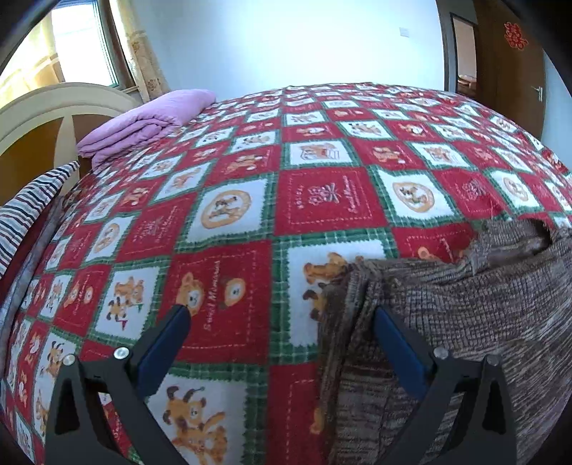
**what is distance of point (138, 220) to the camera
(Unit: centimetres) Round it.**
Looks like 25 centimetres.

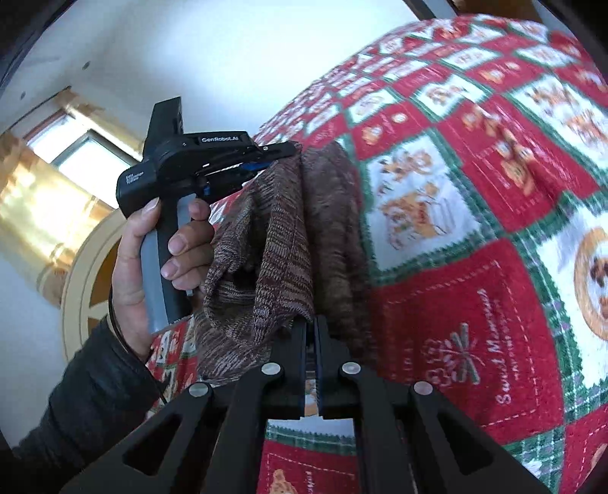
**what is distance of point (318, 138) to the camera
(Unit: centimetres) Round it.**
Looks like 35 centimetres.

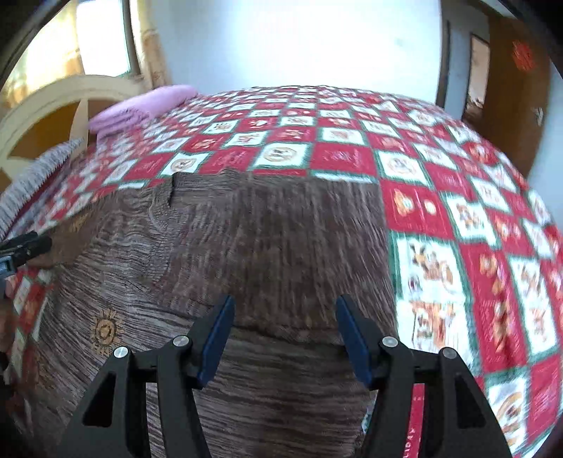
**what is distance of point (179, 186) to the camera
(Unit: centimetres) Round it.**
Looks like 29 centimetres.

